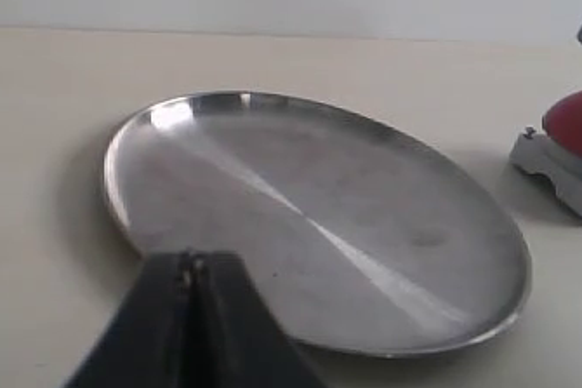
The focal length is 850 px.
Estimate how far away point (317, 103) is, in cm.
64.2
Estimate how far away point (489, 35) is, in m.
0.878
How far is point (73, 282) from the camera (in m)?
0.436
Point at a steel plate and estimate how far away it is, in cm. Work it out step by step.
Location: (376, 251)
Opposite edges: (125, 123), (515, 319)
Apparent span = √((515 − 125)² + (319 − 123)²) = 436 px
True span ≈ 26.2 cm
Depth = focal length × true span ÷ apparent span = 850 × 26.2 ÷ 436 = 51.1 cm
